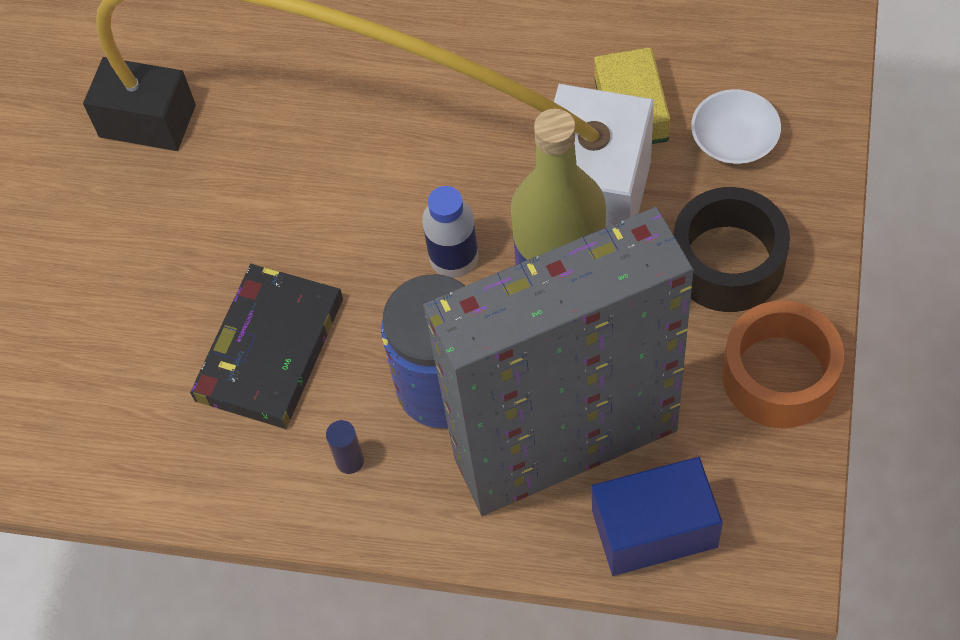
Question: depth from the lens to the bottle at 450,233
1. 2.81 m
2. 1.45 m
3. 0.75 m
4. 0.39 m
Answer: 2

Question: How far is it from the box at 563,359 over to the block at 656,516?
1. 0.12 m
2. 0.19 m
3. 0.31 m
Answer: 2

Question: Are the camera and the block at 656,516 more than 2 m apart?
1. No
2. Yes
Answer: 1

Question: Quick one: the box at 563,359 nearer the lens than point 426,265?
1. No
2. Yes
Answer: 2

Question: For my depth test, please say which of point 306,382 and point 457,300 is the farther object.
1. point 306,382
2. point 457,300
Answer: 1

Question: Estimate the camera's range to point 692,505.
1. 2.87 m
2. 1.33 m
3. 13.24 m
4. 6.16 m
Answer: 2

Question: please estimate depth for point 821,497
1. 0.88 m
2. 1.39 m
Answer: 2

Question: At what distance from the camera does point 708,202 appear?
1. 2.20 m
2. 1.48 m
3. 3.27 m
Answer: 2

